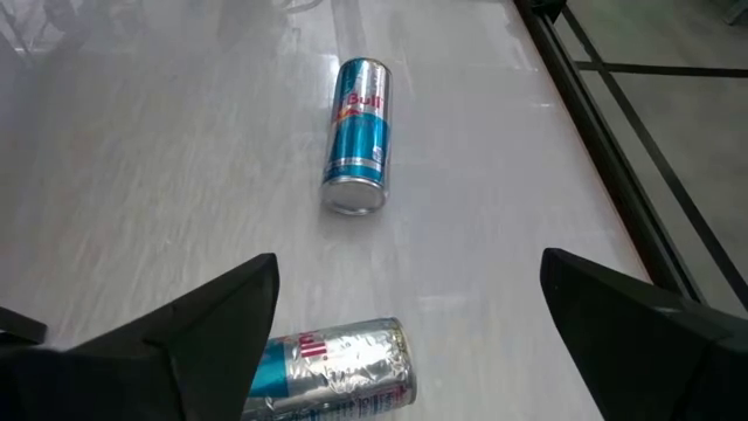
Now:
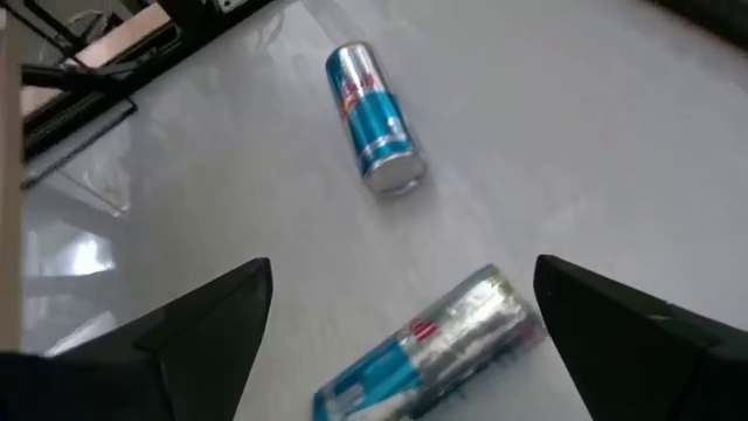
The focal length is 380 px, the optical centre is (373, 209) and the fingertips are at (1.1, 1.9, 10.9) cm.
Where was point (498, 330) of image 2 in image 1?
[377, 378]
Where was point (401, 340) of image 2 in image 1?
[285, 347]
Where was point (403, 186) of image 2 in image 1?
[354, 209]
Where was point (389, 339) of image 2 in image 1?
[274, 341]
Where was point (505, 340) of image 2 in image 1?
[378, 391]
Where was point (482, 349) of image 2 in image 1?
[354, 389]
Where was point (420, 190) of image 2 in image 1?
[366, 220]
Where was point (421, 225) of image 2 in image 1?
[350, 251]
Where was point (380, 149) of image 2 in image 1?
[353, 167]
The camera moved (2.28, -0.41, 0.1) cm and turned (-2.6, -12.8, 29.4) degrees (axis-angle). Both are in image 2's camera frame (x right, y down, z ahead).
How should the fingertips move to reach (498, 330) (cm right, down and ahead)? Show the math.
Same point in image 1: (377, 378)
Lens distortion: small
With the camera's turn undone = (377, 378) rotated by (2.6, 12.8, -29.4) degrees = (541, 320)
Disparity in x = 541 - 498 = 43 px
Pixels from centre = 541 - 373 = 168 px
Depth = (focal length · move right - pixels from centre · move ahead) / disparity = (380 · 2.28 - 168 · 0.1) / 43 = (866.4 - 16.8) / 43 = 849.6 / 43 = 19.8 cm
Right of the camera = (x - centre x) · depth / focal length = (498 - 373) · 19.8 / 380 = 6.5 cm
Down from the camera = (y - centre y) · depth / focal length = (330 - 209) · 19.8 / 380 = 6.3 cm
Offset = (right, down, depth) - fingertips = (6.5, 6.3, 19.8) - (1.1, 1.9, 10.9) = (5.4, 4.4, 8.9) cm
Between the fingers? no
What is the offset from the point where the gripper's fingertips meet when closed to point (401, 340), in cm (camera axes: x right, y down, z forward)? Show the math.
Same point in image 1: (285, 347)
Lens distortion: small
With the camera's turn undone = (285, 347) rotated by (2.6, 12.8, -29.4) degrees = (441, 331)
Disparity in x = 441 - 401 = 40 px
Pixels from centre = 441 - 373 = 68 px
Depth = (focal length · move right - pixels from centre · move ahead) / disparity = (380 · 2.28 - 68 · 0.1) / 40 = (866.4 - 6.8) / 40 = 859.6 / 40 = 21.5 cm
Right of the camera = (x - centre x) · depth / focal length = (401 - 373) · 21.5 / 380 = 1.6 cm
Down from the camera = (y - centre y) · depth / focal length = (340 - 209) · 21.5 / 380 = 7.4 cm
Offset = (right, down, depth) - fingertips = (1.6, 7.4, 21.5) - (1.1, 1.9, 10.9) = (0.5, 5.5, 10.6) cm
Between the fingers? no
